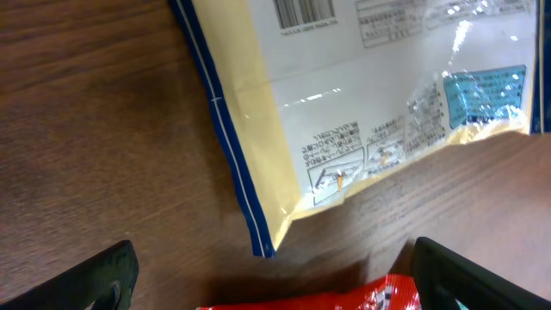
Which way and how far, horizontally and vertically, to line the fingers up with the red bag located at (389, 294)? Tell me briefly.

Translate 7.9 centimetres right and 9.8 centimetres down.

Project the fingertip-to-red bag vector onto the approach axis: how long is it? Tell me briefly.

The red bag: 6.0 centimetres.

